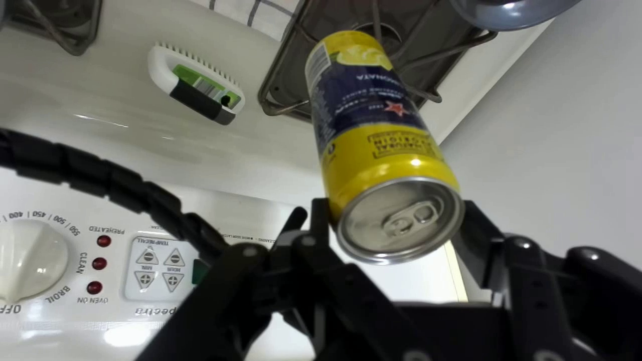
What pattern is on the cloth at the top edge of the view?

a checked pattern of dark lines

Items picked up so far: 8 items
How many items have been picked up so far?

So far, 8 items have been picked up.

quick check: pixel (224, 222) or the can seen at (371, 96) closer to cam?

can seen at (371, 96)

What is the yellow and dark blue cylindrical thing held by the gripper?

a drink can

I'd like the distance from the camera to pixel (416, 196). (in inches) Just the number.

5.5

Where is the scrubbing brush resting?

on the white stovetop

